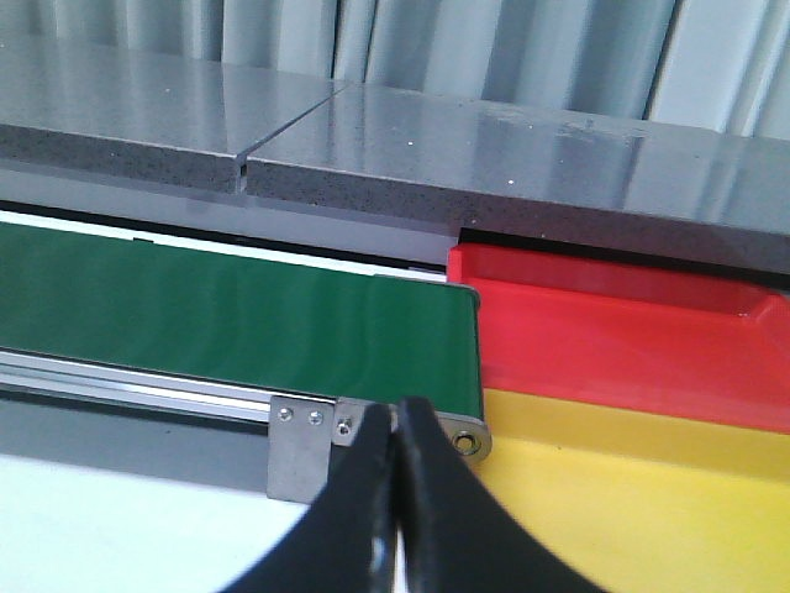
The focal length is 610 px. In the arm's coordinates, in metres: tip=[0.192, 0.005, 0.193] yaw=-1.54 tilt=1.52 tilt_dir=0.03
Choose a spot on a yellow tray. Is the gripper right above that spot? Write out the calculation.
Yellow tray: pixel (617, 494)
Going straight down, the gripper lands: below the picture
Gap right in the picture ≈ 0.146 m
Gap up in the picture ≈ 0.192 m
Picture right, in the arm's axes = (cos(yaw), sin(yaw)) = (cos(-1.54), sin(-1.54)) = (0.031, -1.000)
Picture up, in the arm's axes = (-sin(yaw), cos(yaw)) = (1.000, 0.031)
Move = gap right * picture right + gap up * picture up = 0.146 * (0.031, -1.000) + 0.192 * (1.000, 0.031) = (0.197, -0.140) m
Target = tip + move = (0.192, 0.005) + (0.197, -0.140) = (0.389, -0.135) m
Length of the move = sqrt(0.197^2 + (-0.140)^2) = 0.242 m
Lined up (within 0.02 m)? 0.242 >= 0.02, so no
